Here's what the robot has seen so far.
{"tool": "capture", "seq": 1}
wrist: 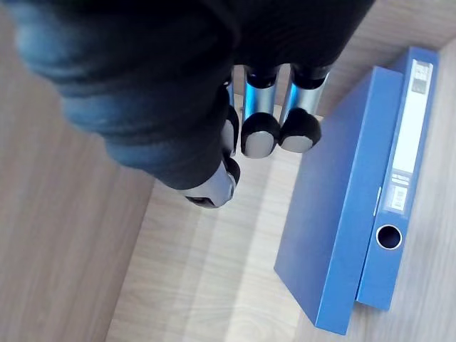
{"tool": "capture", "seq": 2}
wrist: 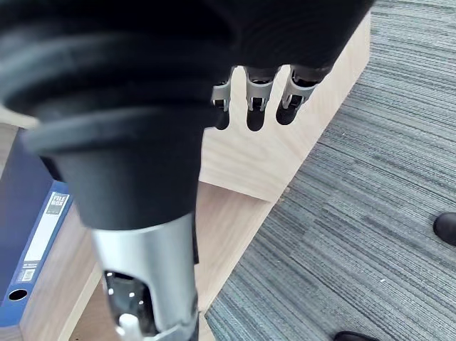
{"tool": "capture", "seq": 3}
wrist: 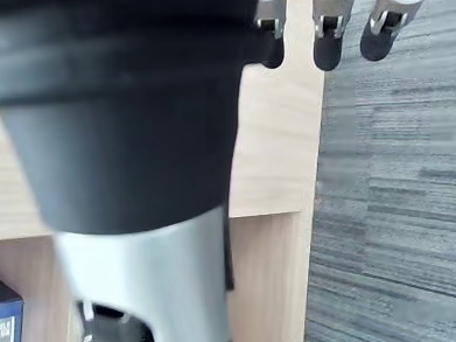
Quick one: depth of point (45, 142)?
2.1 in
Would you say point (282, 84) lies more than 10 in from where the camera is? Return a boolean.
true
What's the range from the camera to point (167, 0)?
1.9 in
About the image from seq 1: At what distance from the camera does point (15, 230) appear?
7.1 in
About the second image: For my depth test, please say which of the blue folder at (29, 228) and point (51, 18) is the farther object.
the blue folder at (29, 228)
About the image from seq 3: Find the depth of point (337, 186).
26.0 in
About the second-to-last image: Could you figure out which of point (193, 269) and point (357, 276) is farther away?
point (357, 276)
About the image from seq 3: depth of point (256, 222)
28.7 in
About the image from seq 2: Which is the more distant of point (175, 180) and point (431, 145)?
point (431, 145)
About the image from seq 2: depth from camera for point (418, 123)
19.3 in
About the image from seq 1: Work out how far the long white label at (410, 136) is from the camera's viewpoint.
8.9 in
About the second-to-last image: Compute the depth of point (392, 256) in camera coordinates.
18.4 in
